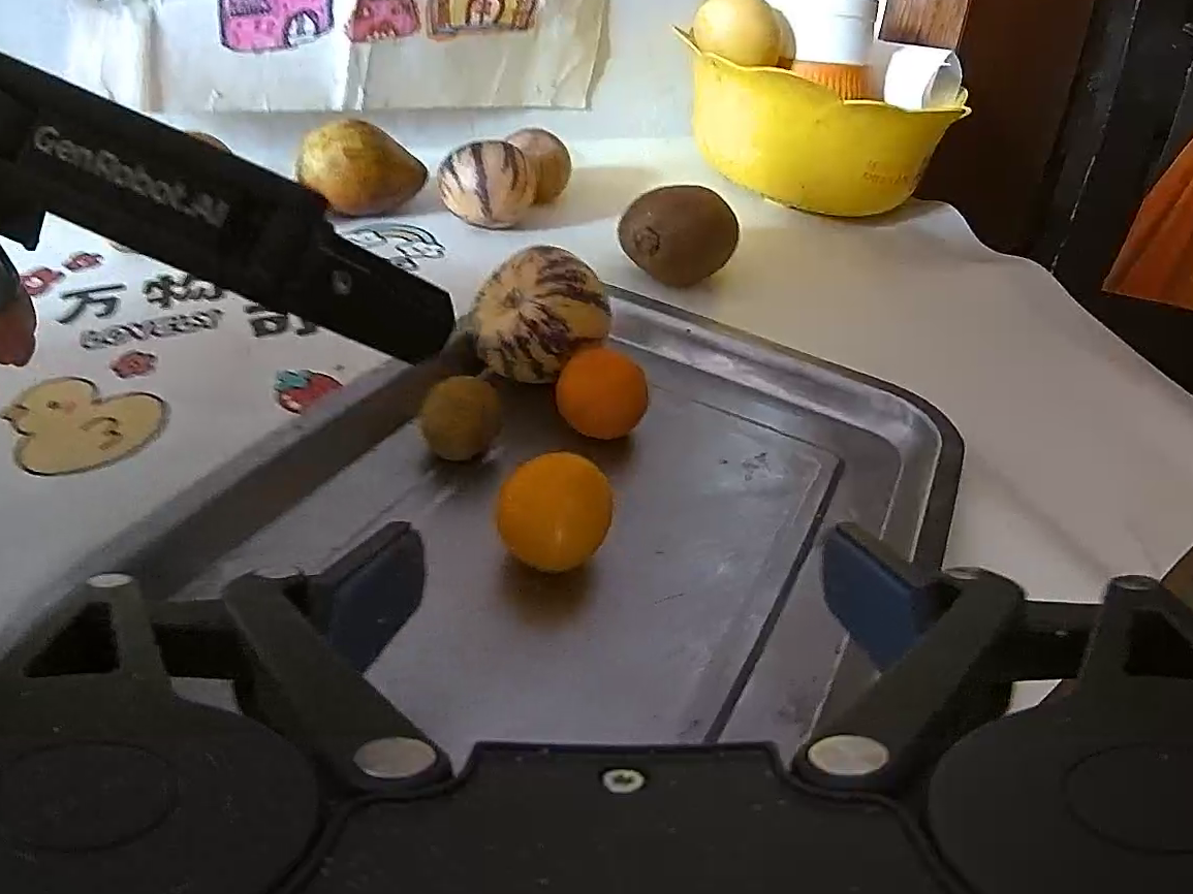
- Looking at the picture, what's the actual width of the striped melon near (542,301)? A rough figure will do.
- For the striped melon near (542,301), the width is 52 mm.
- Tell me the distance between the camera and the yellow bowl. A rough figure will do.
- The distance from the camera to the yellow bowl is 457 mm.
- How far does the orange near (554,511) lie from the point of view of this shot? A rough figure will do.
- Seen from the camera, the orange near (554,511) lies at a depth of 207 mm.
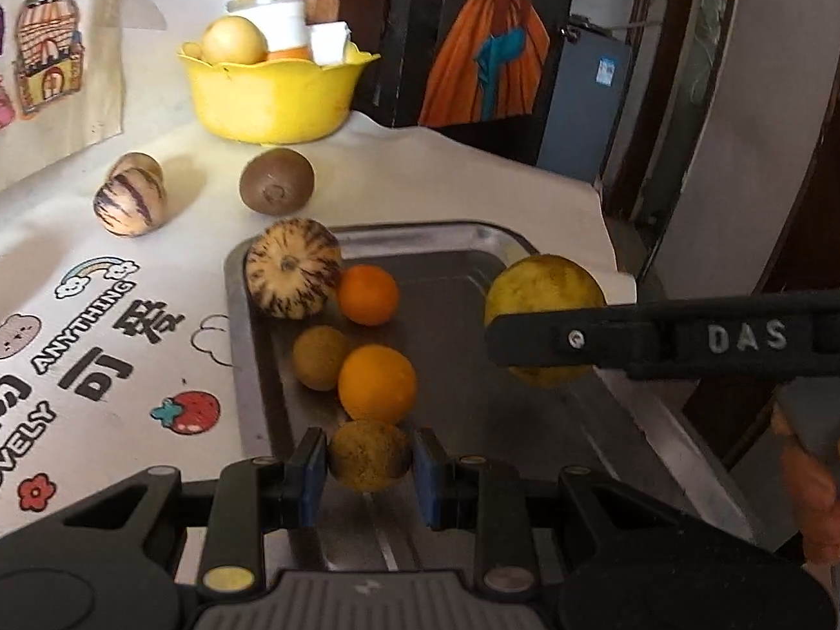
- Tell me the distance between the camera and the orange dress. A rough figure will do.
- The distance from the camera to the orange dress is 927 mm.
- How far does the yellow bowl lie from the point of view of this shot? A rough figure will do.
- Seen from the camera, the yellow bowl lies at a depth of 404 mm.
